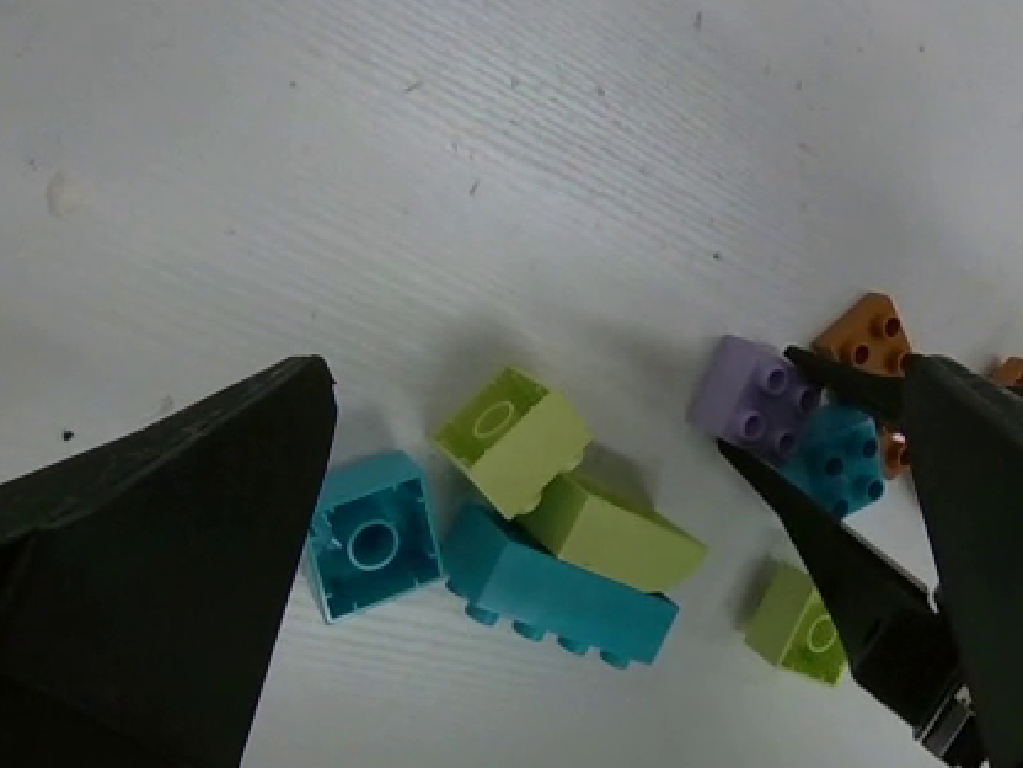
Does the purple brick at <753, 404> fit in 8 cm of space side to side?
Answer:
yes
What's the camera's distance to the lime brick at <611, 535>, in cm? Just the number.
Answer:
26.7
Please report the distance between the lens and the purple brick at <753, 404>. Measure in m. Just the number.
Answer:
0.303
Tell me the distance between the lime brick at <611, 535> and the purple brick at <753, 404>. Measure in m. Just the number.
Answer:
0.065
